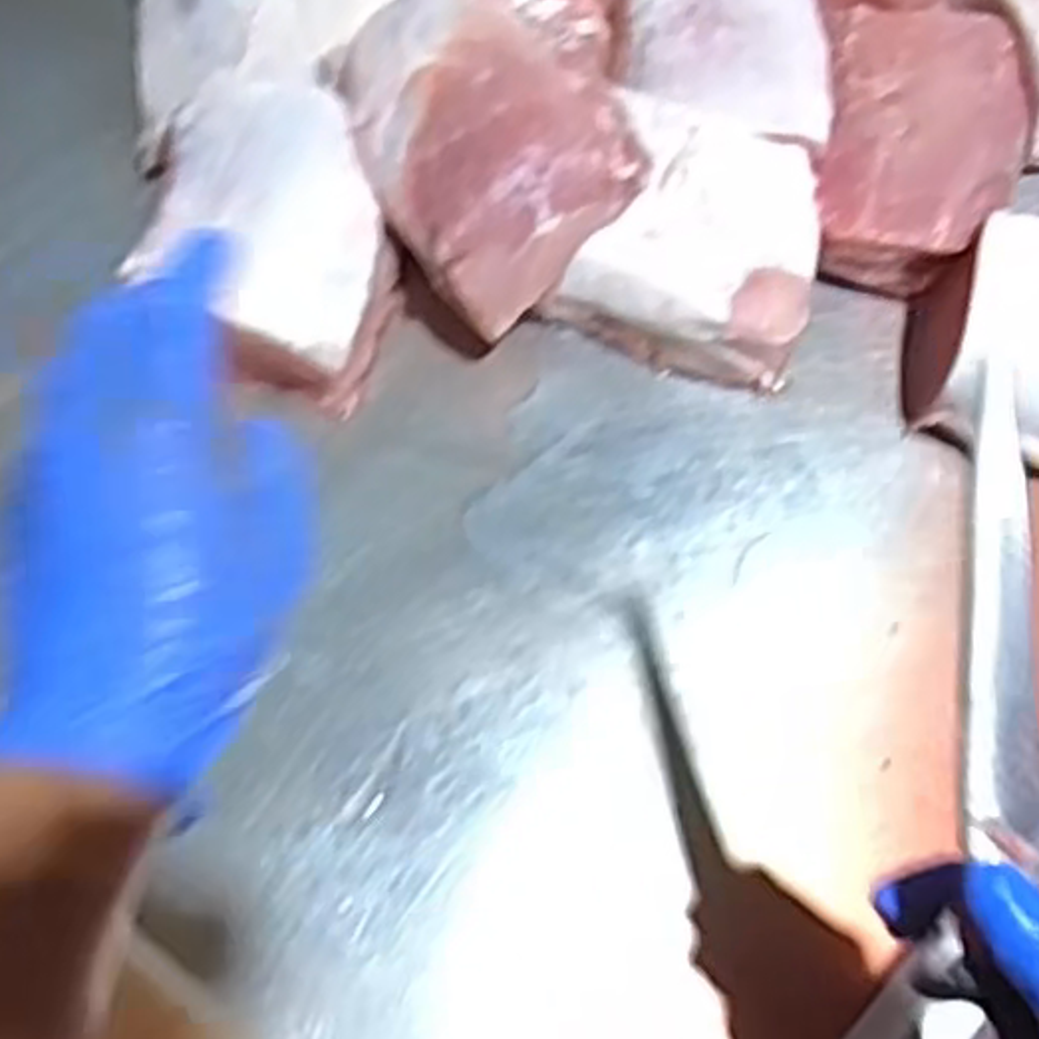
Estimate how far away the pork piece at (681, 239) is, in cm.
70.5
